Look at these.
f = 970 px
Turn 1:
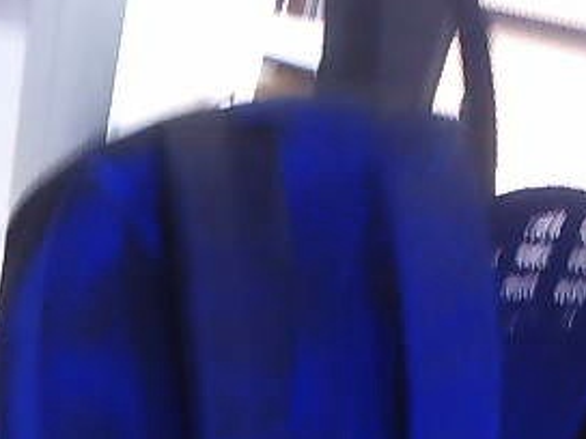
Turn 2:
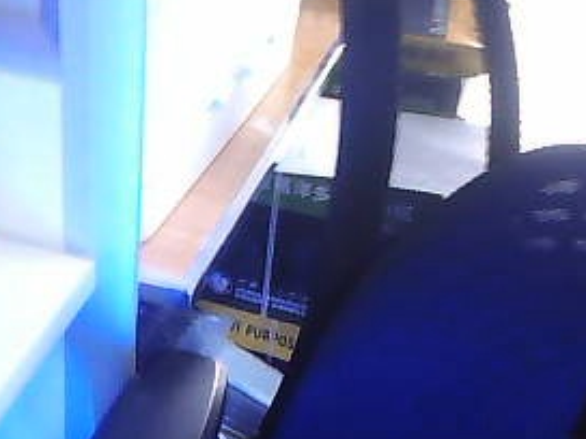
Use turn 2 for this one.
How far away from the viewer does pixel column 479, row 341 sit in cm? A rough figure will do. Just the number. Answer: 74
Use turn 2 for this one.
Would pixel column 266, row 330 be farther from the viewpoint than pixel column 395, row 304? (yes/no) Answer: yes
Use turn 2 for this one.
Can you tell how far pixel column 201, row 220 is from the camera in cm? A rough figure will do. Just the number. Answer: 79
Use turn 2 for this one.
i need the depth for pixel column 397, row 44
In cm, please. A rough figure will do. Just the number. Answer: 77
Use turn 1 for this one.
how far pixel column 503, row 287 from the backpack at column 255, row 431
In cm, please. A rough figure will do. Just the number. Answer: 29
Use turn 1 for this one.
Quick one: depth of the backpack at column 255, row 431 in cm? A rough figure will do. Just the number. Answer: 42
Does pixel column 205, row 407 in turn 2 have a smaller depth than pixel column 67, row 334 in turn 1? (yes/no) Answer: no
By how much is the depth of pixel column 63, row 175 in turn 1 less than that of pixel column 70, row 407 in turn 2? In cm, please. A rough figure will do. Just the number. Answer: 34
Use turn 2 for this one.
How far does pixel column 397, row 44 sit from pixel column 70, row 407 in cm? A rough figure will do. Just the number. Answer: 38
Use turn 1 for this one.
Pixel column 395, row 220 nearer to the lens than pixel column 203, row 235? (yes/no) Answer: no
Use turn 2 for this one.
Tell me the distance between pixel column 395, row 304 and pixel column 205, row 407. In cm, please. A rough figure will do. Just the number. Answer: 16
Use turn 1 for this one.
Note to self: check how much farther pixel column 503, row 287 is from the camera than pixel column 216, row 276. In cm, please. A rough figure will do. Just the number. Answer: 26
